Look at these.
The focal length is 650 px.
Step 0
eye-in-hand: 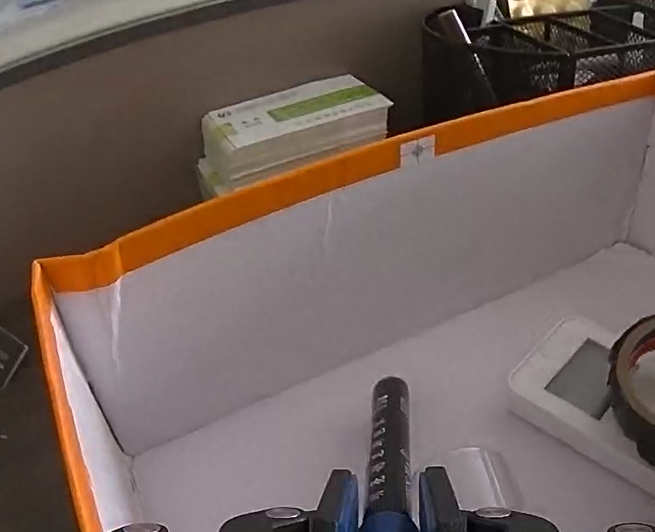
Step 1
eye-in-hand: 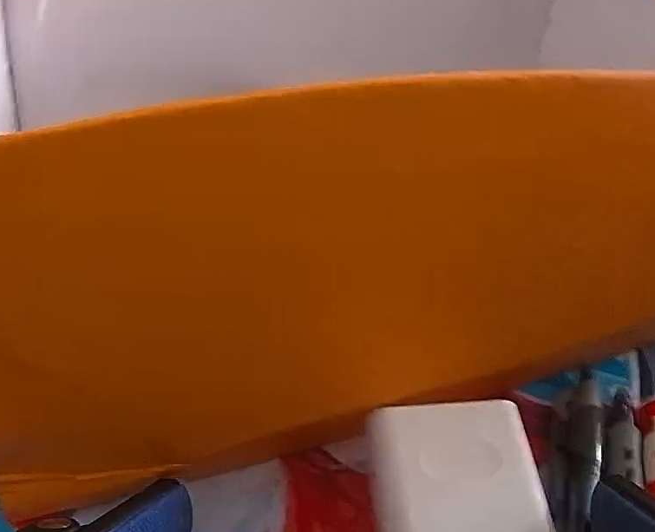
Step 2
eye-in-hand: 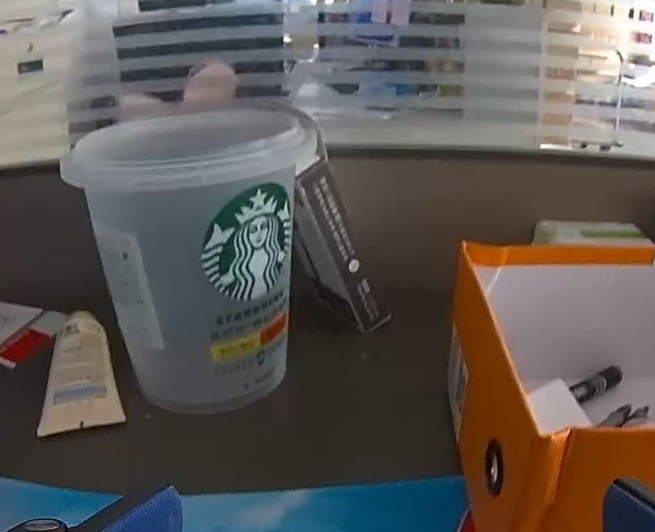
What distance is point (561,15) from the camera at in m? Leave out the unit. 0.479
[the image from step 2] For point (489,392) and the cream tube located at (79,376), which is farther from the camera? cream tube located at (79,376)
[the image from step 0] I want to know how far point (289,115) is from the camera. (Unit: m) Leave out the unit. 0.340
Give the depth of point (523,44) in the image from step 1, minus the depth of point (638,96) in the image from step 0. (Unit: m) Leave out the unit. 0.065
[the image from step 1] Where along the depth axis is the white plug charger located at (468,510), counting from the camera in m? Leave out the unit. 0.132
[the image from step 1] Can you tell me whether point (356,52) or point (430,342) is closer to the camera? point (430,342)
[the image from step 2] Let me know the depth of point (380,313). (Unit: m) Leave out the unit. 0.506
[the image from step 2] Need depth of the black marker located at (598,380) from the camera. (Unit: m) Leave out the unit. 0.398
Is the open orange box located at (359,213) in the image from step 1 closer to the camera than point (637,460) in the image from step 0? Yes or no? Yes
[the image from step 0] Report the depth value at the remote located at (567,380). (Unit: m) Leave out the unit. 0.237
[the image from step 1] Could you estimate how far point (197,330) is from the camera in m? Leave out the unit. 0.124
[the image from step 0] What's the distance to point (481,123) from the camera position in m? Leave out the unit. 0.240
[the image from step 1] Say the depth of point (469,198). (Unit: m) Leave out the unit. 0.125
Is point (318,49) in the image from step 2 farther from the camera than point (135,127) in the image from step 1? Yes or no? Yes
